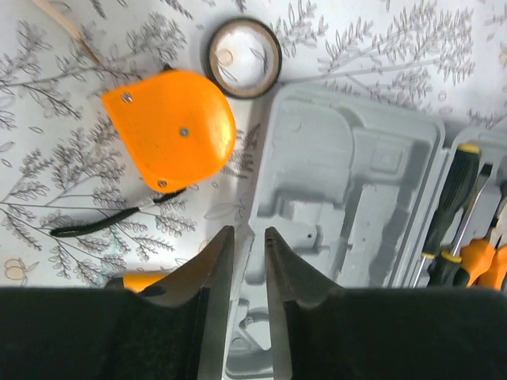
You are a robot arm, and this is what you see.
Operator: Which way to the orange tape measure from the tool tip, left or right?
Robot: Left.
Operator: What's the along-axis gap between the gripper tips and the orange tape measure, in inches?
Robot: 1.7 in.
